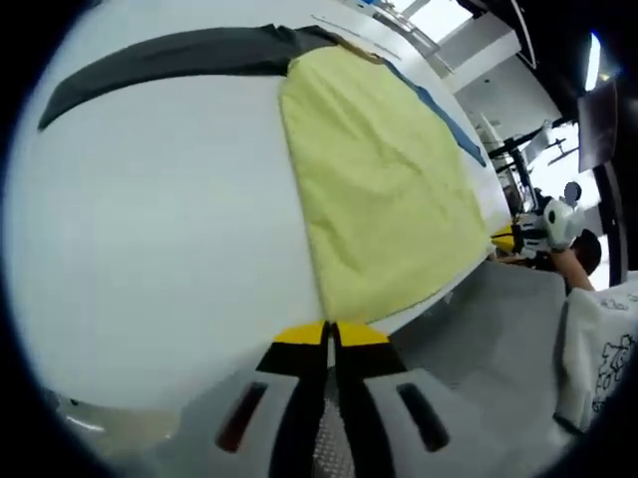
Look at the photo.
(1) Give me the range from the camera to pixel <245, 351>.
Solution: 10.0 cm
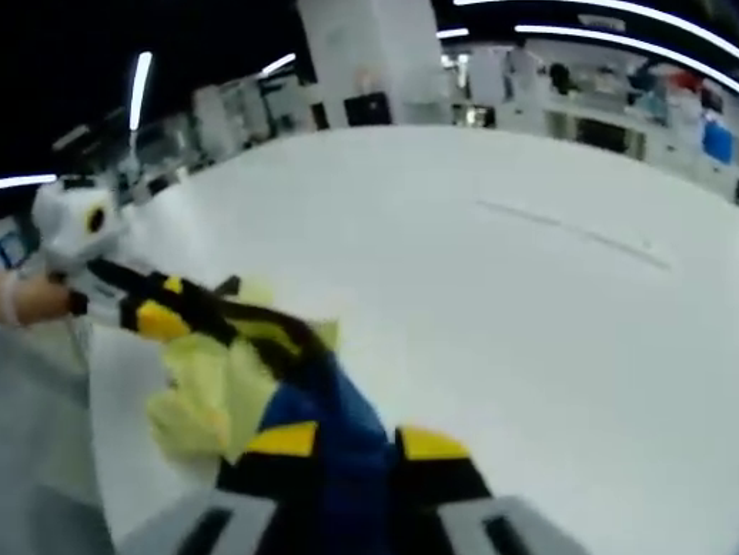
(2) Give me the range from the camera to pixel <169, 233>.
Solution: 59.7 cm
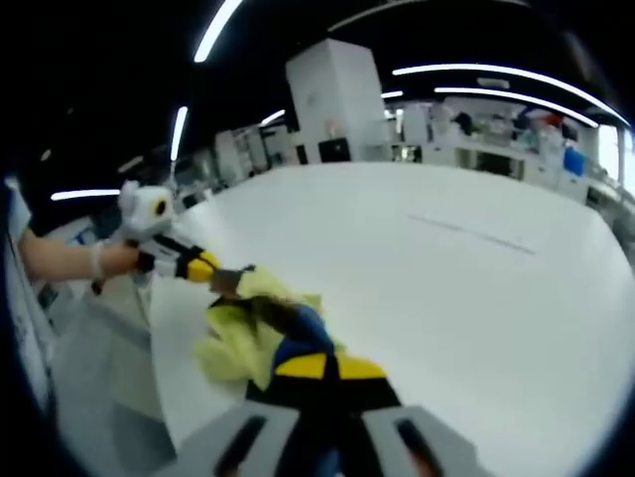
(3) Give me the range from the camera to pixel <354, 114>.
Solution: 232.3 cm
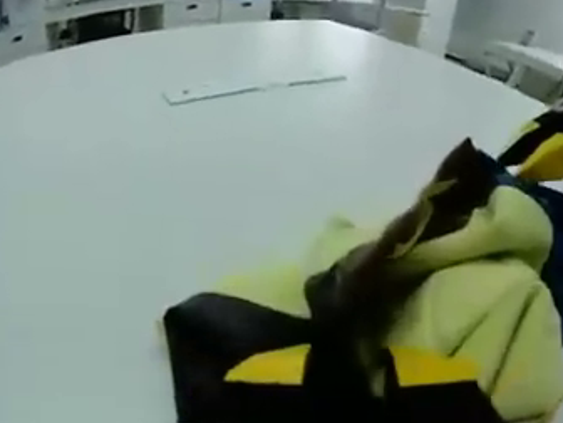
(4) Give me the range from the camera to pixel <144, 229>.
Solution: 24.3 cm
